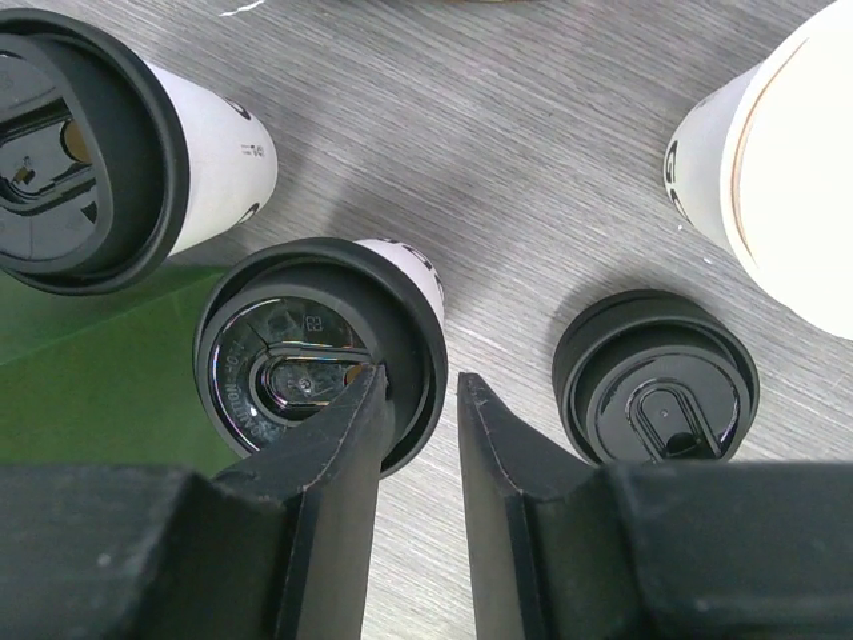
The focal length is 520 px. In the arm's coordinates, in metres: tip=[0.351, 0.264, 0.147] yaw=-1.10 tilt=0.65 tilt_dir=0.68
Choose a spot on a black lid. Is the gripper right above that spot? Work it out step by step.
Black lid: at (656, 383)
Going straight down, the gripper lands at: (426, 365)
Gap right in the image ≈ 0.089 m
Gap up in the image ≈ -0.027 m
Image right, in the arm's axes = (cos(yaw), sin(yaw)) = (cos(-1.10), sin(-1.10)) = (0.454, -0.891)
Image up, in the arm's axes = (-sin(yaw), cos(yaw)) = (0.891, 0.454)
Move = gap right · image right + gap up · image up = 0.089 · (0.454, -0.891) + (-0.027) · (0.891, 0.454) = (0.016, -0.092) m
Goal = tip + move = (0.351, 0.264) + (0.016, -0.092) = (0.367, 0.172) m
Length of the move = √(0.016² + (-0.092)²) = 0.093 m
Lined up (within 0.02 m)? 0.093 ≥ 0.02, so no
